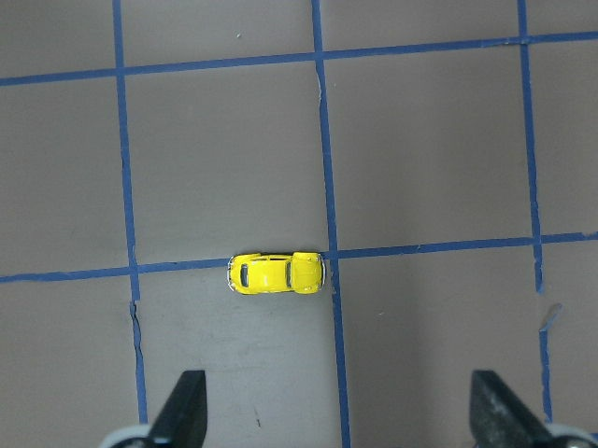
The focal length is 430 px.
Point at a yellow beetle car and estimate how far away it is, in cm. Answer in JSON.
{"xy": [254, 273], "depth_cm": 47.7}
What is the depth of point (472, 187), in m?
0.513
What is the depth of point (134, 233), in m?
0.519
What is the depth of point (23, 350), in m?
0.521
